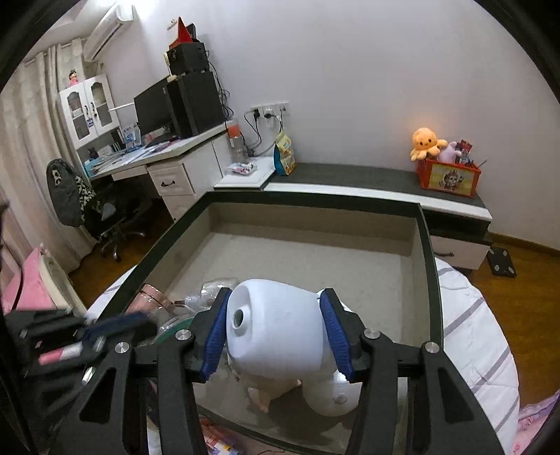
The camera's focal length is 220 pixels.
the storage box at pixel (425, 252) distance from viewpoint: 15.9 centimetres
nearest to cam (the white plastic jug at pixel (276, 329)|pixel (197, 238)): the white plastic jug at pixel (276, 329)
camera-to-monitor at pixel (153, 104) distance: 114.1 centimetres
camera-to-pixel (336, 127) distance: 102.6 centimetres
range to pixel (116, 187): 135.8 centimetres
